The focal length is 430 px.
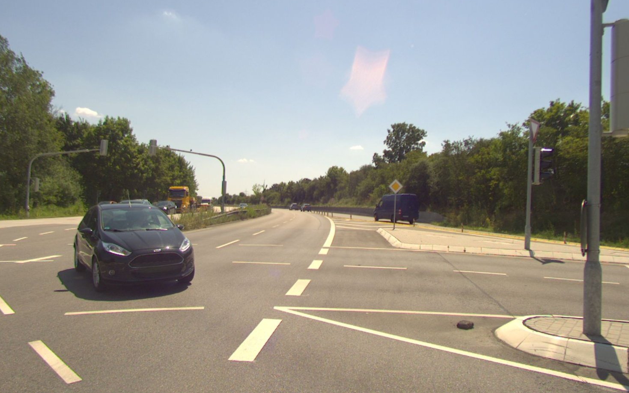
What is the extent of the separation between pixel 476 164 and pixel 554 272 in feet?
107

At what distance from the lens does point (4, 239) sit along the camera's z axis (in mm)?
15912

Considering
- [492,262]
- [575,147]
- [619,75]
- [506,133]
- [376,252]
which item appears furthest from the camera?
[506,133]

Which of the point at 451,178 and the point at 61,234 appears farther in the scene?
the point at 451,178

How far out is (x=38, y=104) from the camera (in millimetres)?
38232

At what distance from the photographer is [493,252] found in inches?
558

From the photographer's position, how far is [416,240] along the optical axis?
1695cm

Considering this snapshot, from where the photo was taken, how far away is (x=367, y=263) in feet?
37.0

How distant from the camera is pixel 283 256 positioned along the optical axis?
12.7m

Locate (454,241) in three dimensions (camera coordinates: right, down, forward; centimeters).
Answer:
(552, 173, 1738)

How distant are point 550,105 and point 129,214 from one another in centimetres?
3709

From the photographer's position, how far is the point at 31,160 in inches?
1540

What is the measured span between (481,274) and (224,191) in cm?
2827

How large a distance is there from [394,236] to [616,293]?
1081 cm

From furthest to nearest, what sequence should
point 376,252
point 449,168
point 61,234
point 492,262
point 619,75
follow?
point 449,168 > point 61,234 > point 376,252 > point 492,262 > point 619,75

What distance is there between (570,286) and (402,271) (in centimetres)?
329

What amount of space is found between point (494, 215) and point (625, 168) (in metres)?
9.74

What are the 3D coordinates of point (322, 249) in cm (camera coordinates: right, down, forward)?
(24, 175, 1457)

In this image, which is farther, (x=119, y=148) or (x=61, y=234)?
(x=119, y=148)

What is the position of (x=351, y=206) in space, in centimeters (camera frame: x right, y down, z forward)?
(591, 150, 7045)

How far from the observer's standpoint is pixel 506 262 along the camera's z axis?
40.9 ft

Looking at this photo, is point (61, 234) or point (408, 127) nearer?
point (61, 234)

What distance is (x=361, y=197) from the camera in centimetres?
6824
